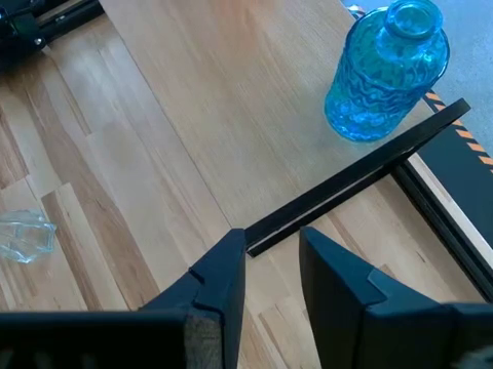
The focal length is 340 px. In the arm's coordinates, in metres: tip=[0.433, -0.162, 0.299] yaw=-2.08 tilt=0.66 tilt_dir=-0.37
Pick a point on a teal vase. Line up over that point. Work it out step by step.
Teal vase: pixel (386, 71)
Spot straight below the gripper: (274, 273)
Error right in the image: about 0.068 m
Error up in the image: about 0.108 m
Image right, in the arm's axes = (cos(yaw), sin(yaw)) = (cos(-2.08), sin(-2.08)) = (-0.487, -0.873)
Image up, in the arm's axes = (-sin(yaw), cos(yaw)) = (0.873, -0.487)
Move = error right * image right + error up * image up = 0.068 * (-0.487, -0.873) + 0.108 * (0.873, -0.487) = (0.061, -0.112) m
New position = tip + move = (0.433, -0.162) + (0.061, -0.112) = (0.494, -0.274) m
Length of the move = sqrt(0.061^2 + (-0.112)^2) = 0.128 m
Already lined up (within 0.02 m)? 0.128 >= 0.02, so no
